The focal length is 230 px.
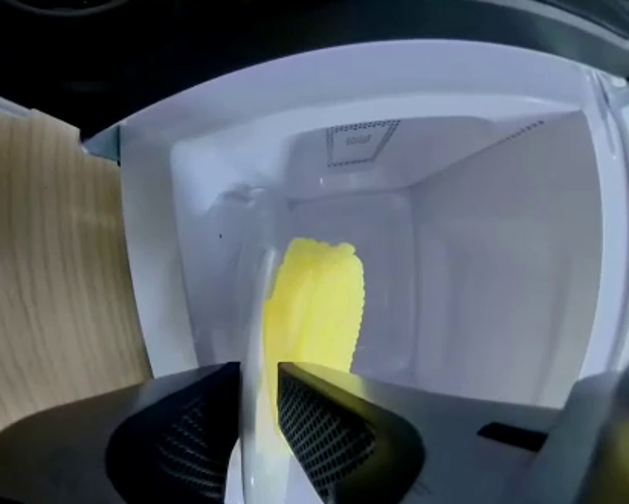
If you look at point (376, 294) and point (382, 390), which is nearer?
point (382, 390)

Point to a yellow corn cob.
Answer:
(321, 304)

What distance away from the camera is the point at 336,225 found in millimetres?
301

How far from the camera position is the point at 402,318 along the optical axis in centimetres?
32.1

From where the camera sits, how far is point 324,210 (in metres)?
0.297

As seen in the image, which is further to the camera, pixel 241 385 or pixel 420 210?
pixel 420 210

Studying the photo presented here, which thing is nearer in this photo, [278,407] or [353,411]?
[353,411]

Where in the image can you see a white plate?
[252,472]

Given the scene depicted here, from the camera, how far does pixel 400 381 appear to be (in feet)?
1.070

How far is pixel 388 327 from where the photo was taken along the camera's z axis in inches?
12.62

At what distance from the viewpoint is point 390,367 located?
326 millimetres

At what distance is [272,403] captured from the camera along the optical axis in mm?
95

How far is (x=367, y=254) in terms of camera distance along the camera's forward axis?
1.013 feet

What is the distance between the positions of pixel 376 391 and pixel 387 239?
10.07 inches

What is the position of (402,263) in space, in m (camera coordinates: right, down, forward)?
(0.118, 0.015, 0.311)

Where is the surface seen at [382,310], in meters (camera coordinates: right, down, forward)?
(0.095, 0.080, 0.319)

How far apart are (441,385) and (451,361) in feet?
0.148

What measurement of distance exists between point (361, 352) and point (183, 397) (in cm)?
30.0

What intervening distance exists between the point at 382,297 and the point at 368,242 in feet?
0.256
